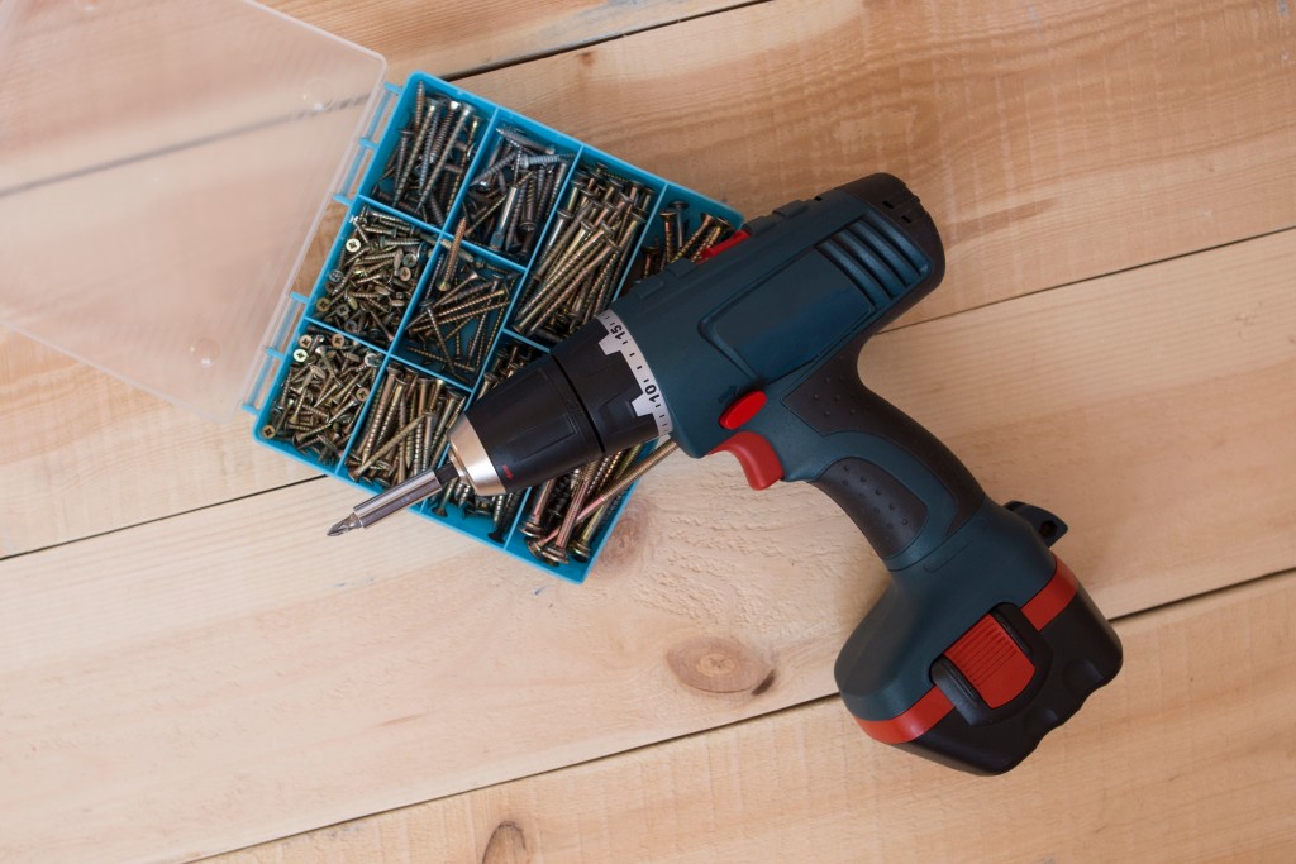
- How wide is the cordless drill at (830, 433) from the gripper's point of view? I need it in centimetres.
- 22.3 centimetres
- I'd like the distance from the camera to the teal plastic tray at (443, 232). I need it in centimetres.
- 48.1 centimetres
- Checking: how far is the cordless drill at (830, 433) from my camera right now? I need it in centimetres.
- 45.5 centimetres
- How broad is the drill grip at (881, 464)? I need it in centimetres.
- 4.3 centimetres
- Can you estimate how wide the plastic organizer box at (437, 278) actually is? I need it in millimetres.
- 154 millimetres
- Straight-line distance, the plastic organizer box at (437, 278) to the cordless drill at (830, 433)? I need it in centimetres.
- 16.7 centimetres
